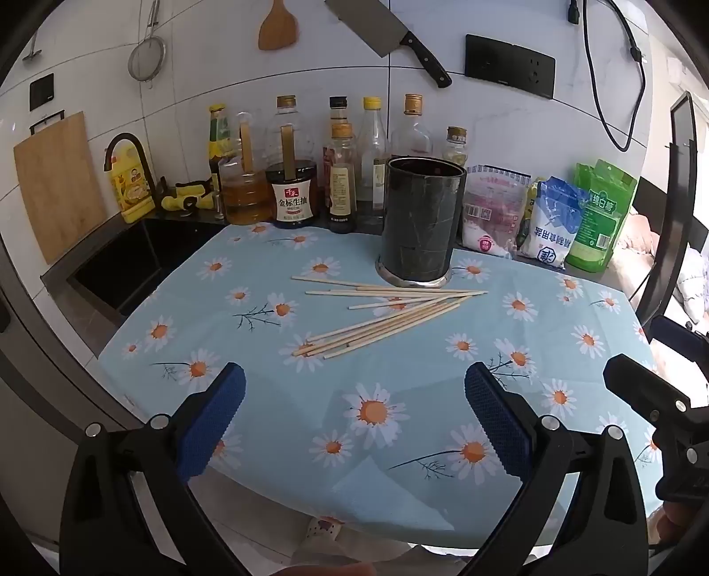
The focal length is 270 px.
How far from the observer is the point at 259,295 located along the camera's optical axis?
0.373 meters

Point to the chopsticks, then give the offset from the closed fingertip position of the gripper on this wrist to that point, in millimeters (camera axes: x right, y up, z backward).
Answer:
(396, 321), offset (53, -6, -205)

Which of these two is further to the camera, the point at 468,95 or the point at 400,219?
the point at 468,95

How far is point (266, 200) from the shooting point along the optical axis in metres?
0.534

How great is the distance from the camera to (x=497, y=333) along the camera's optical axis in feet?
1.035

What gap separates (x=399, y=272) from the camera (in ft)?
1.251

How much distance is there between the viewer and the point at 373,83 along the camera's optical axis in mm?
409

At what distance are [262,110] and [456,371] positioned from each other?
62.6 centimetres

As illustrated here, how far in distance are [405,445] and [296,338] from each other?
17.3 centimetres

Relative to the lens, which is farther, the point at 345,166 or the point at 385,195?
the point at 345,166

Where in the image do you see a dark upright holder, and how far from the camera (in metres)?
(419, 222), 0.320 metres

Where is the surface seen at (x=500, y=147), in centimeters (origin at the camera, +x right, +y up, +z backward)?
(27.6, 26.5, -41.2)

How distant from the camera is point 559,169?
0.387 m

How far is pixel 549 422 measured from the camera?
2.44 inches

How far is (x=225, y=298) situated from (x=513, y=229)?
485mm

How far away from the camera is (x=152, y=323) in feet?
1.062

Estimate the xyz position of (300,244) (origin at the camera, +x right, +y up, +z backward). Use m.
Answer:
(-0.095, 0.077, -0.476)

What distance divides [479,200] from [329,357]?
14.04 inches
